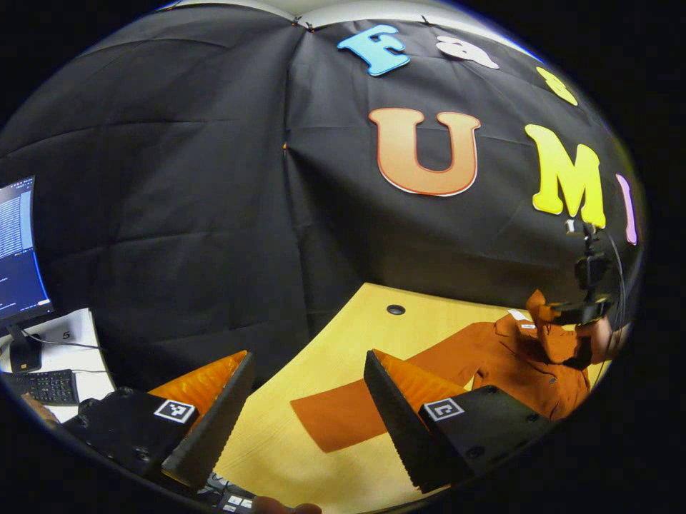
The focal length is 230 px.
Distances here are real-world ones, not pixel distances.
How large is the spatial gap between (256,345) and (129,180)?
2.341ft

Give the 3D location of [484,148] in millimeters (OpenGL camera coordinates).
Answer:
(404, 334, -472)

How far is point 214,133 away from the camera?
1.638ft

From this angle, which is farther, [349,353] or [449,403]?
[349,353]

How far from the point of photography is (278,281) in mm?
707

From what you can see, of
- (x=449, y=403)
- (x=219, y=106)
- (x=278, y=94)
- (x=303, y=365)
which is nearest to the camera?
(x=449, y=403)

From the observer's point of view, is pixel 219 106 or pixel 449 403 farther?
pixel 219 106

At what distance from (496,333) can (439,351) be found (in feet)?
0.673

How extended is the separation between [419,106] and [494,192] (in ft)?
1.167

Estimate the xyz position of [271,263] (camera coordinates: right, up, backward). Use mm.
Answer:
(-222, -24, -683)

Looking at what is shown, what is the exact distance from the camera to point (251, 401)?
0.265m

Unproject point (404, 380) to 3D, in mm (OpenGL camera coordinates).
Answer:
(35, -74, -103)

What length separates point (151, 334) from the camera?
1.489 ft

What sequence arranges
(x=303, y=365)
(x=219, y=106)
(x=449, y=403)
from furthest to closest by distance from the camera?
(x=219, y=106) → (x=303, y=365) → (x=449, y=403)

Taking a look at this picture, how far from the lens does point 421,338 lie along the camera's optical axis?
0.473 metres

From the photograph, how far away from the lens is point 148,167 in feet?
1.301

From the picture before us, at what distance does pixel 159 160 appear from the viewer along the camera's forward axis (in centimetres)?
41.5

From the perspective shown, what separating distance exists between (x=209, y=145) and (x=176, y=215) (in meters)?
0.252

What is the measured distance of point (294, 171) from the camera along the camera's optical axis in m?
0.676

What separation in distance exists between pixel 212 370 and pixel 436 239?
0.616 m

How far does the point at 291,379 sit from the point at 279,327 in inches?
16.64

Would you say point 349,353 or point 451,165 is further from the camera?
point 451,165

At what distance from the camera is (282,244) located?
0.698 m
